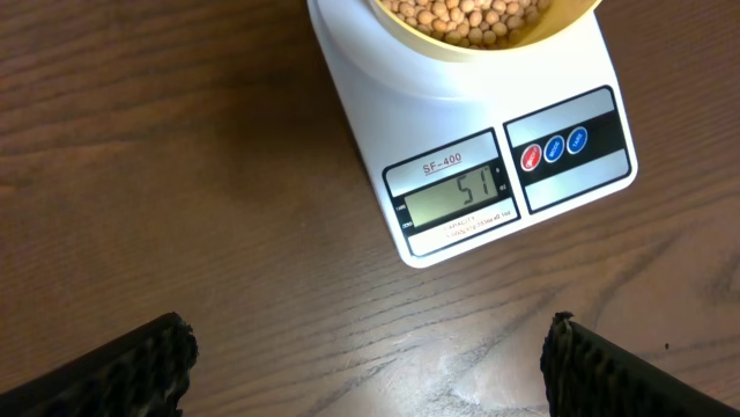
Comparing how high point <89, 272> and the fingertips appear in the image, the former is higher.
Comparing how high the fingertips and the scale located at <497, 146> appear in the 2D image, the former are lower.
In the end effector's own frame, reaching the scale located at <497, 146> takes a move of 70 mm right, 11 mm up and 134 mm forward.
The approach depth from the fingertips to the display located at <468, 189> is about 125 mm.
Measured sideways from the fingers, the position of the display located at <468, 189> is 55 mm right.
